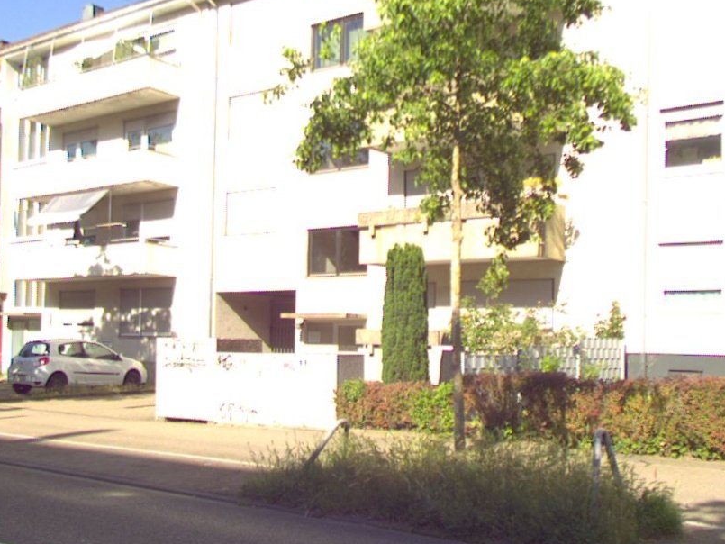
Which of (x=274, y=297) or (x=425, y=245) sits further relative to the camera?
(x=274, y=297)

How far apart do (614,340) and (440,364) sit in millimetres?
3685

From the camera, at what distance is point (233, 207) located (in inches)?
1030

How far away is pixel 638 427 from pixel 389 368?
20.8ft

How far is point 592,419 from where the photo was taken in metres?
12.0

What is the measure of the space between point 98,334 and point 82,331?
146 centimetres

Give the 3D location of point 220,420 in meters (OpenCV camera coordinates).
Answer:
(-2.59, 2.60, 15.99)

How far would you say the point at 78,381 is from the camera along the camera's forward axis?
23.3 metres

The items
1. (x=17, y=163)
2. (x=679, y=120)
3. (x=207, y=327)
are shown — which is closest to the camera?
(x=679, y=120)

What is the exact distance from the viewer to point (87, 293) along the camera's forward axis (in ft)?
97.2

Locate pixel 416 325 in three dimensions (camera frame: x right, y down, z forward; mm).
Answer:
(1004, 1001, 17230)

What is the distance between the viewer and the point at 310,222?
80.1ft

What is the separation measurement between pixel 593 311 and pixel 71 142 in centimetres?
1928

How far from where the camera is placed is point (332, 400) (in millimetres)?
14599

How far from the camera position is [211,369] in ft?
53.4

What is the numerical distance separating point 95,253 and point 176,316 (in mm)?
3243

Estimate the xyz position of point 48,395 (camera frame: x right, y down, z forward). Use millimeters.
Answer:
(-8080, 3082, 22392)

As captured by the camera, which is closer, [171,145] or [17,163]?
[171,145]

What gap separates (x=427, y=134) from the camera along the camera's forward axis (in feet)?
26.6

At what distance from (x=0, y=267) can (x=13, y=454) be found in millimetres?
21434

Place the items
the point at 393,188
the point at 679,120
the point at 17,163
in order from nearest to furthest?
the point at 679,120, the point at 393,188, the point at 17,163

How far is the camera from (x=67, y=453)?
12.7 m

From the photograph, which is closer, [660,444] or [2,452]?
[660,444]
